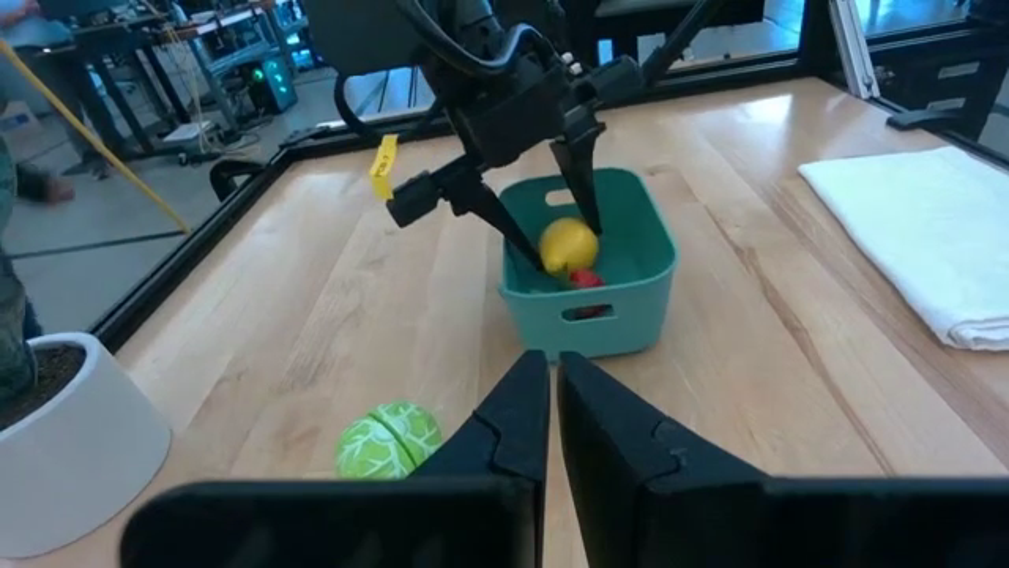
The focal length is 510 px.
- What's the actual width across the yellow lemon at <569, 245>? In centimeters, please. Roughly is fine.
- Around 4 cm, I'd say.
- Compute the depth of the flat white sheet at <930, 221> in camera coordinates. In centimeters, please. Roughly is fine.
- Approximately 35 cm.
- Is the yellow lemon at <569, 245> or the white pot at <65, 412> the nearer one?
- That would be the white pot.
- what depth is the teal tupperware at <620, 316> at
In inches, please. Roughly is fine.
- Approximately 11 in.
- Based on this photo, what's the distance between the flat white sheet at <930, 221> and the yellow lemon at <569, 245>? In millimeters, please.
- 253 mm or so.
